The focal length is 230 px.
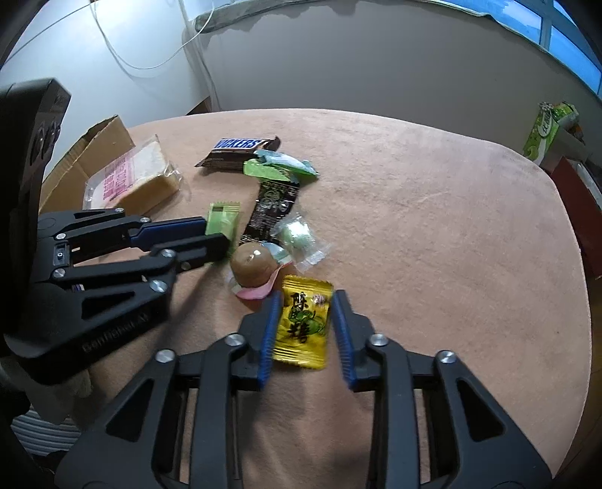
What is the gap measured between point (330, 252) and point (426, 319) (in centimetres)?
7.1

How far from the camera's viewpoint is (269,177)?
0.498ft

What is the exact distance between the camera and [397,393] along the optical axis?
0.050m

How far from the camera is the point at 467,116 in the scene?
0.474m

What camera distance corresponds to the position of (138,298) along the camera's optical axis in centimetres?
7.3

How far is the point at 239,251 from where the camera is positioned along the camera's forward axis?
131mm

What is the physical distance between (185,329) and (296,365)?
0.073 meters

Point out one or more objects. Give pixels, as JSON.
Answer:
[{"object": "cardboard box", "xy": [93, 147]}]

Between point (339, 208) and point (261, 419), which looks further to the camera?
point (339, 208)

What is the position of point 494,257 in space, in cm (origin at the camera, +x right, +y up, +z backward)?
(13.5, -1.3, -12.2)

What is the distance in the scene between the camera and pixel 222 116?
267 millimetres

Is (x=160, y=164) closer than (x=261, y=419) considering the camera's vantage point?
No

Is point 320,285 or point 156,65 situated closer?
point 320,285

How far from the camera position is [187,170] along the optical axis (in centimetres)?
21.0

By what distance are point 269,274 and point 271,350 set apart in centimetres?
5.5

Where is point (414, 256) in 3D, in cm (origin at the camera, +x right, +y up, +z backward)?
(7.0, -1.1, -13.4)

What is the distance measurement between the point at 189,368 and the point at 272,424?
0.063 m

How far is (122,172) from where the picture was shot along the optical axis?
0.174 meters
